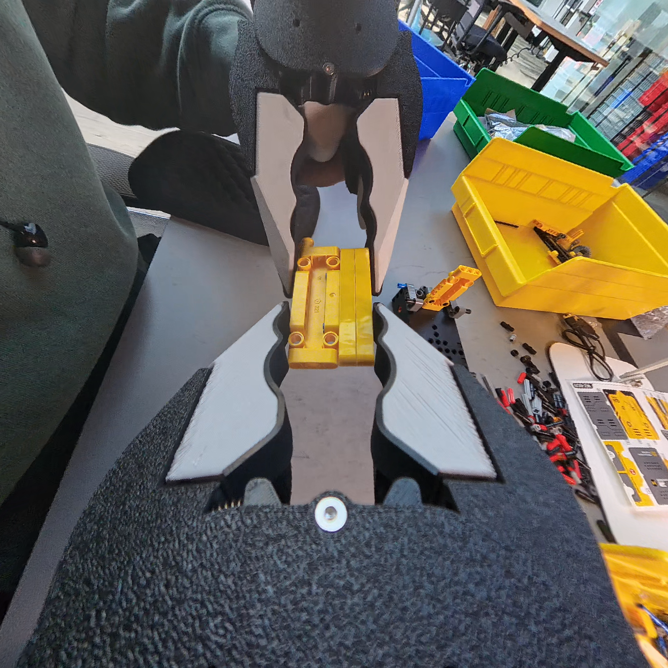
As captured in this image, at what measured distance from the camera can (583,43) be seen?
2.337 metres

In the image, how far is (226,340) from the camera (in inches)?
8.93

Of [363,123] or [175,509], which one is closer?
[175,509]

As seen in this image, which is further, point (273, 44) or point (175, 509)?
point (273, 44)

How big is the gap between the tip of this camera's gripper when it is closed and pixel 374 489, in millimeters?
142

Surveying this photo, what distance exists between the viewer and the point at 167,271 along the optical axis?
0.240 m

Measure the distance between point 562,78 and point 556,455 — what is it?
6.325 m

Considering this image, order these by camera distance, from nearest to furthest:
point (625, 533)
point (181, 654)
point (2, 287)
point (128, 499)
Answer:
point (181, 654) < point (128, 499) < point (2, 287) < point (625, 533)

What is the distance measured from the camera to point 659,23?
3361 mm

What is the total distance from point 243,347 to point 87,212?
6.47 inches

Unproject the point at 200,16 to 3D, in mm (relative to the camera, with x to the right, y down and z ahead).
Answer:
(-98, -232, 205)

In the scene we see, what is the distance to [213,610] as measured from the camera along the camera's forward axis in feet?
0.134

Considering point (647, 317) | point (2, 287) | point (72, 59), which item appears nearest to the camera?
point (2, 287)

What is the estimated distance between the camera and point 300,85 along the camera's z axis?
0.147m

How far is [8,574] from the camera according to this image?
0.471 feet

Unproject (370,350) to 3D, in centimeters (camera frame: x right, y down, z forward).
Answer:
(1.6, 0.7, 12.5)

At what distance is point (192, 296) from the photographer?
236mm

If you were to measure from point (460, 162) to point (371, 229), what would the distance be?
52.2 cm

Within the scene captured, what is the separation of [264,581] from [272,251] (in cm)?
14.5

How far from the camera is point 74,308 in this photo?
16.0 centimetres

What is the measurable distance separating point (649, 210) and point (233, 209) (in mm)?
594

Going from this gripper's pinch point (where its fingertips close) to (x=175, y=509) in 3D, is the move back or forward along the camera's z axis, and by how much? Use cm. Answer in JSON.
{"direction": "back", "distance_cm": 9.7}

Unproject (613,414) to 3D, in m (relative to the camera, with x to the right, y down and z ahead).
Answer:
(0.309, 0.089, 0.310)

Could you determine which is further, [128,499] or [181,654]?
[128,499]

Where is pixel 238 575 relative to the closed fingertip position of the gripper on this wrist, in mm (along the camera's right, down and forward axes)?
(-15, 53, -108)

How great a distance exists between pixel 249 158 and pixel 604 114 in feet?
20.281

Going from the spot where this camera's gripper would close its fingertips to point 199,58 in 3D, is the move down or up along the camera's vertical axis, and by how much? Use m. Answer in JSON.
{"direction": "up", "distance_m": 0.199}
